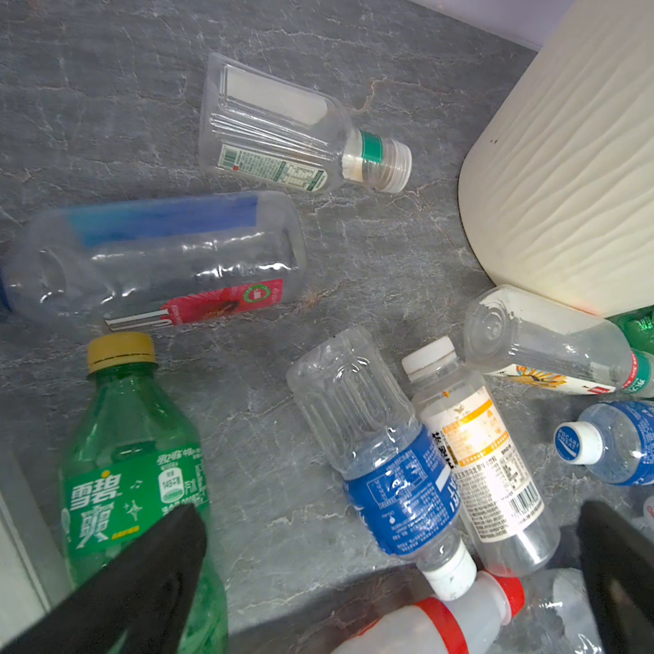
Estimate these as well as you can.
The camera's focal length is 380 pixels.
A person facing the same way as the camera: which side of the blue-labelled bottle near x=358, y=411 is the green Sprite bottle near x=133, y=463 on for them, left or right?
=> Left
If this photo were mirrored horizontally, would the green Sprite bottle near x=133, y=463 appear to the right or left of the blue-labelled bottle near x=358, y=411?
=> Right
